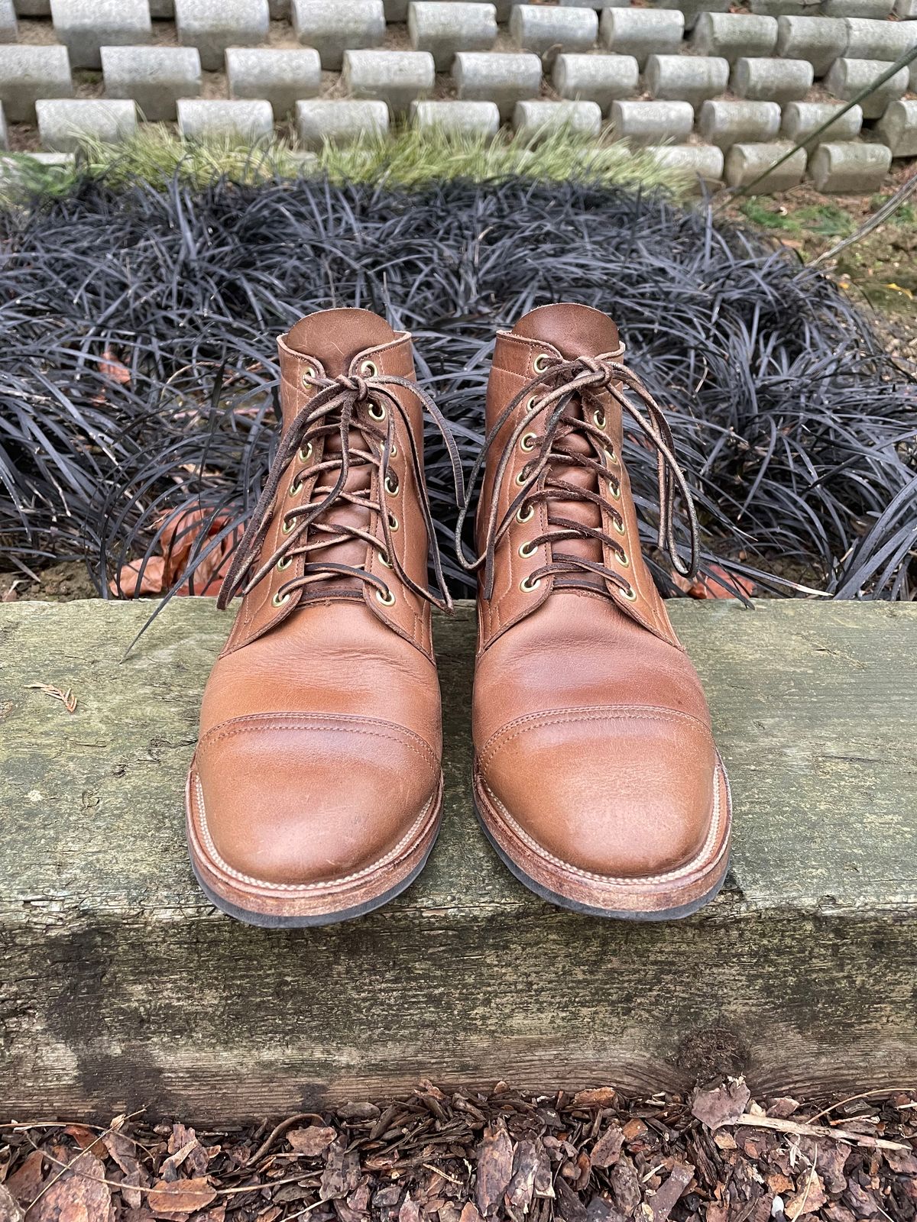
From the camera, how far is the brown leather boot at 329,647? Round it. 52 centimetres
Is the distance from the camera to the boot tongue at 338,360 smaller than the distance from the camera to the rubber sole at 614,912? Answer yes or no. No
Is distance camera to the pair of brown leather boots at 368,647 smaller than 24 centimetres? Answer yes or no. No
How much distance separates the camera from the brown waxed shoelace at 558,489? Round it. 58 centimetres
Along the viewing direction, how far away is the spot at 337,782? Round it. 46 centimetres
